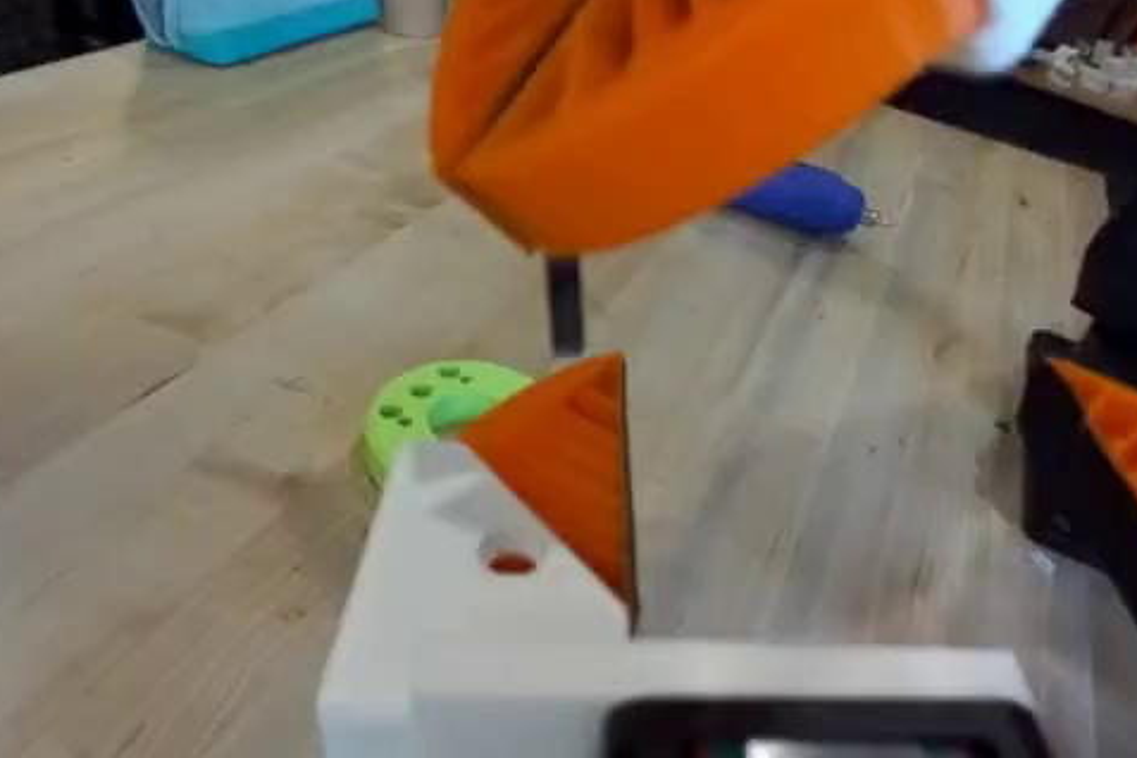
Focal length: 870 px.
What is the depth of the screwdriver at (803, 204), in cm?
61.8
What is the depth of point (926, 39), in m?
0.10
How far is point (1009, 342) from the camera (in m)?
0.56
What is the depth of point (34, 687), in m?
0.27
